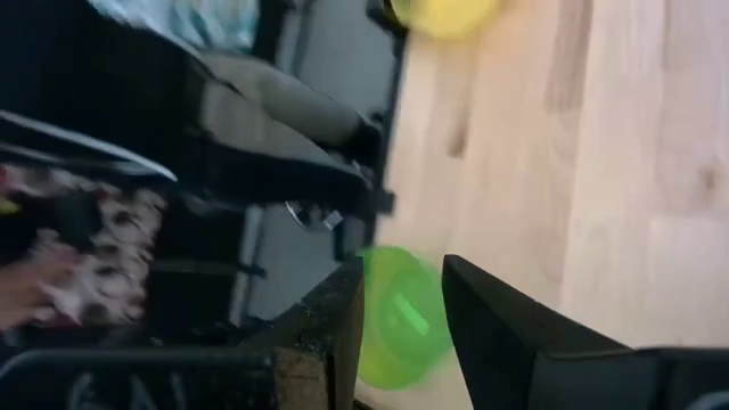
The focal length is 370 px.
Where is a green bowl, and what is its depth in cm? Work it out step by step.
Pixel: (406, 336)
Edge pixels: (405, 386), (406, 251)
Apparent size = √((406 - 405)² + (386 - 251)²) = 135 px
Physical size ≈ 12.0 cm
Depth = focal length × physical size / apparent size = 370 × 12.0 / 135 = 32.9 cm
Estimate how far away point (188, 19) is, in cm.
202.5
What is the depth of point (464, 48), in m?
0.362
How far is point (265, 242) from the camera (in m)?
2.306
